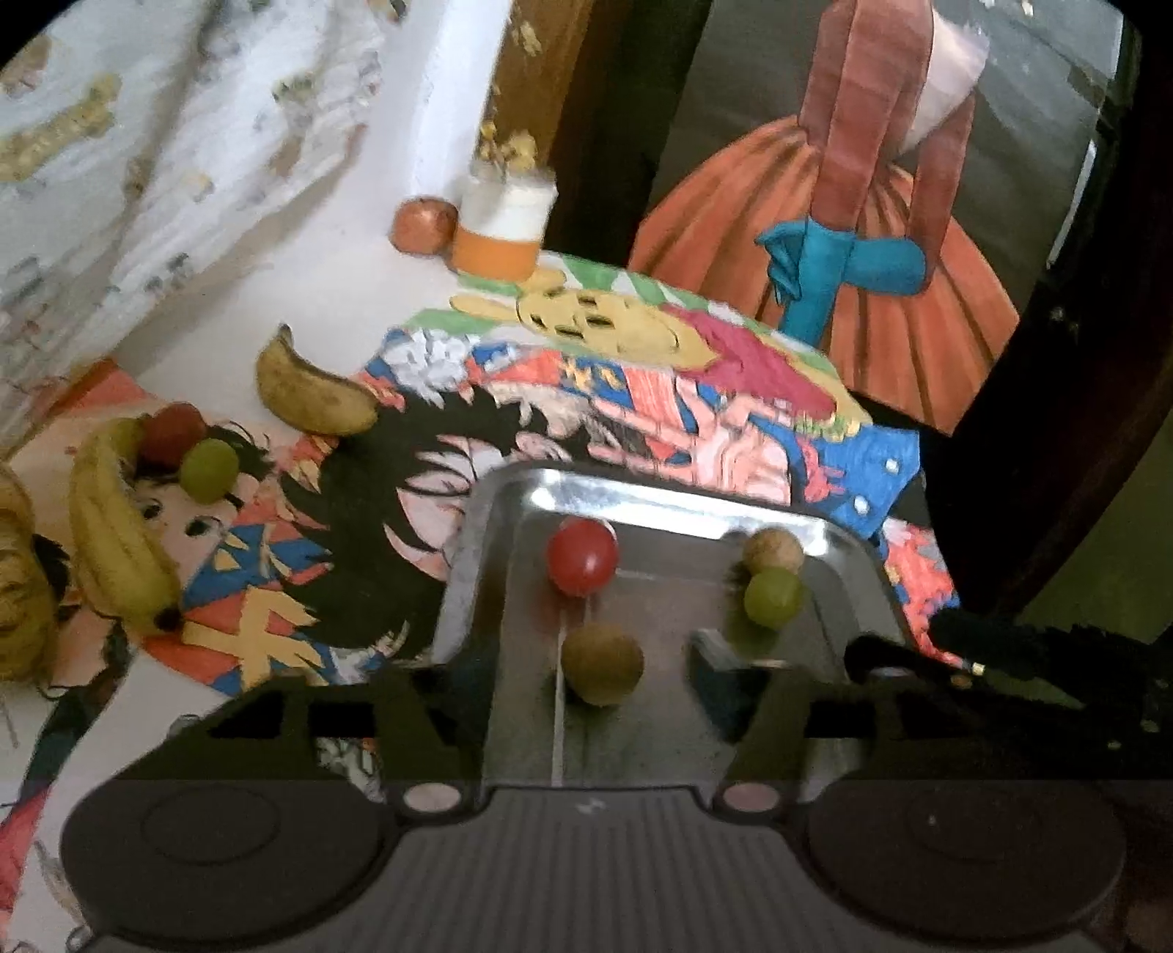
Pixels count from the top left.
1. Which has the lower depth value, the brown round fruit seen at (x=602, y=663) or the orange-and-white jar?
the brown round fruit
2. Range to the single banana in millimetres?
about 226 mm
3. Need to know the nearer one: the reddish fruit seen at (x=421, y=223) or the green grape.
the green grape
4. How long would a straight line from the single banana seen at (x=315, y=395) to the tan fruit seen at (x=772, y=552) be in millimetres?
about 218 mm
